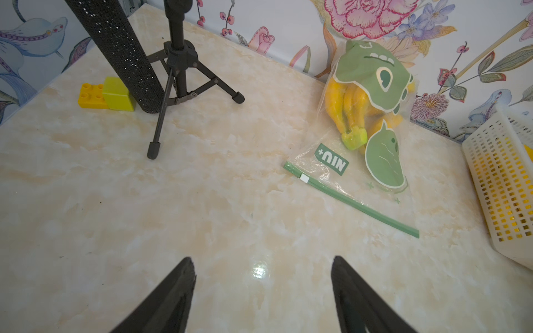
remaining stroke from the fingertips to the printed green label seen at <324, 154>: 21 centimetres.
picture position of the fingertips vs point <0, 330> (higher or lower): Higher.
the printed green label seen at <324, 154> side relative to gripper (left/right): Right.
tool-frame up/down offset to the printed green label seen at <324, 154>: 4 centimetres down.
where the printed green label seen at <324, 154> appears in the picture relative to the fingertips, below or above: Above.
